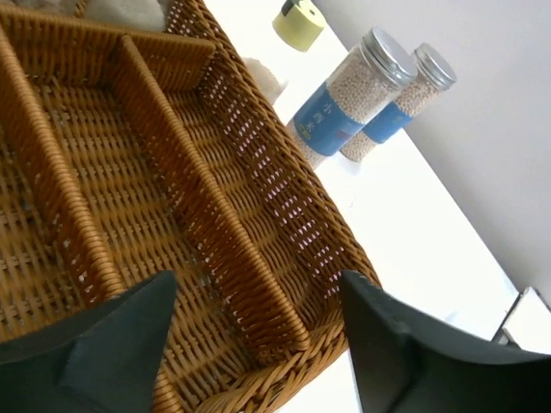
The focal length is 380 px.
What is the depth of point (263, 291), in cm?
23.1
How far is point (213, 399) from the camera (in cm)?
21.6
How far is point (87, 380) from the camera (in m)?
0.08
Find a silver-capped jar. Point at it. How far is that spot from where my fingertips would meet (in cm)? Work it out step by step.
Where the fingertips would meet: pixel (256, 279), depth ≈ 14.9 cm
Silver-capped jar: pixel (376, 69), depth ≈ 31.4 cm
Forward = object depth - fingertip depth = 31.4 - 14.9 = 16.5 cm
Right of the fingertips ≈ 9.6 cm
Down from the fingertips ≈ -15.7 cm
Total distance = √(forward² + right² + down²) = √(16.5² + 9.6² + (-15.7)²) = 24.7 cm
